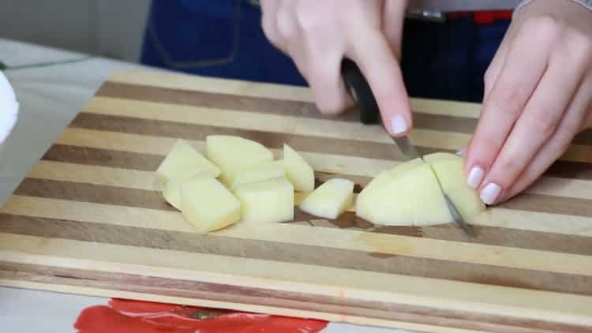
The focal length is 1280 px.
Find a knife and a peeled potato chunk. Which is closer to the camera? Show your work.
Knife: pixel (372, 117), depth ≈ 76.8 cm
Peeled potato chunk: pixel (404, 197), depth ≈ 69.0 cm
Depths: 69.0 < 76.8
Answer: peeled potato chunk
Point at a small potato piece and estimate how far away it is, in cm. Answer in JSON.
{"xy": [235, 155], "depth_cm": 72.8}
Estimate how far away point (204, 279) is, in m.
0.644
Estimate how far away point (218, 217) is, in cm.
66.9
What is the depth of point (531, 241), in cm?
67.7
